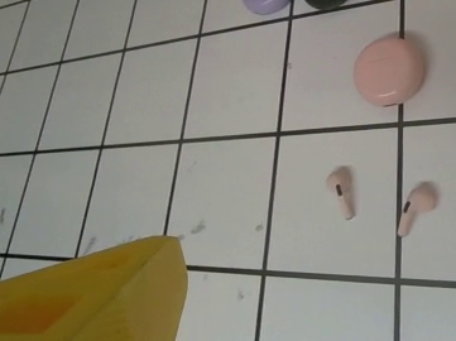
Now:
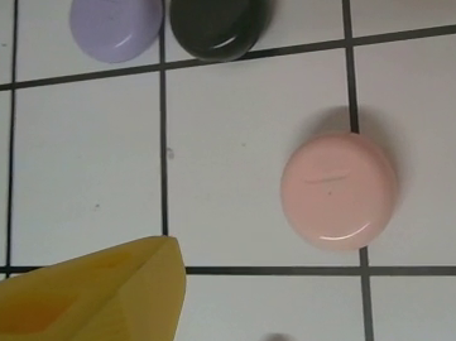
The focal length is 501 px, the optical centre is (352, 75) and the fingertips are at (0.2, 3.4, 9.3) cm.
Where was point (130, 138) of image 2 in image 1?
[266, 59]
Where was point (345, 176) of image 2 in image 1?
[392, 57]
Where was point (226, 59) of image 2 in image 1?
[329, 8]
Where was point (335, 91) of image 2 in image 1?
[392, 23]
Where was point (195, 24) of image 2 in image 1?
out of view
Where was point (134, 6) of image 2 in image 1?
out of view
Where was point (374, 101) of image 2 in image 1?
[415, 27]
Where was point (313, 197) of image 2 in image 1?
[372, 71]
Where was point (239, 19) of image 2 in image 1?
out of view
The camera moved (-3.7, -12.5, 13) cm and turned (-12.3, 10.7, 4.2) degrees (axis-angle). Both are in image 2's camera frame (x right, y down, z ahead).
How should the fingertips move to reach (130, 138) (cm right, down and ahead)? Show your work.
In image 1: (266, 59)
Lens distortion: small
With the camera's turn undone = (266, 59) rotated by (12.3, -10.7, -4.2) degrees = (156, -45)
Shift in y = -45 - 138 = -183 px
Pixels from centre = -45 - 75 = -120 px
Depth = (focal length * move down - pixels from centre * move ahead) / shift = (501 * (-12.5) - (-120) * 13) / (-183) = (-6262.5 - (-1560)) / (-183) = -4702.5 / (-183) = 25.7 cm
Right of the camera = (x - centre x) * depth / focal length = (130 - 352) * 25.7 / 501 = -11.4 cm
Down from the camera = (y - centre y) * depth / focal length = (138 - 75) * 25.7 / 501 = 3.2 cm
Offset = (right, down, depth) - fingertips = (-11.4, 3.2, 25.7) - (0.2, 3.4, 9.3) = (-11.6, -0.2, 16.4) cm
Is that point where the fingertips would close? no
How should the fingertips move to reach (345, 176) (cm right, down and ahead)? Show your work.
In image 1: (392, 57)
Lens distortion: small
With the camera's turn undone = (392, 57) rotated by (12.3, -10.7, -4.2) degrees = (292, -53)
Shift in y = -53 - 176 = -229 px
Pixels from centre = -53 - 75 = -128 px
Depth = (focal length * move down - pixels from centre * move ahead) / shift = (501 * (-12.5) - (-128) * 13) / (-229) = (-6262.5 - (-1664)) / (-229) = -4598.5 / (-229) = 20.1 cm
Right of the camera = (x - centre x) * depth / focal length = (345 - 352) * 20.1 / 501 = -0.3 cm
Down from the camera = (y - centre y) * depth / focal length = (176 - 75) * 20.1 / 501 = 4.1 cm
Offset = (right, down, depth) - fingertips = (-0.3, 4.1, 20.1) - (0.2, 3.4, 9.3) = (-0.5, 0.7, 10.8) cm
Is that point where the fingertips would close? no
